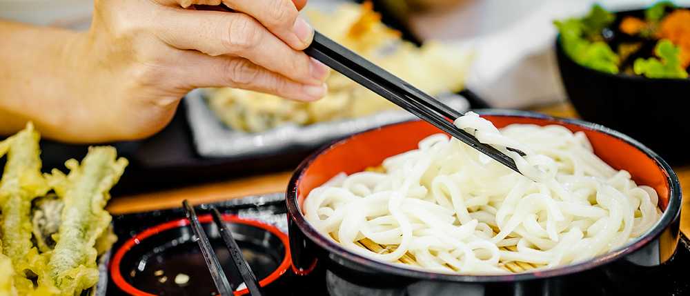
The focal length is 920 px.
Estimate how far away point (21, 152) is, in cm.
58.9
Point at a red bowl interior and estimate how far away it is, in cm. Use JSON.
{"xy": [415, 132], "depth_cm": 58.7}
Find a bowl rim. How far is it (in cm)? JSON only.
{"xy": [509, 277], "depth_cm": 41.4}
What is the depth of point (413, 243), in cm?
47.8
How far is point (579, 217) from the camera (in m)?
0.488
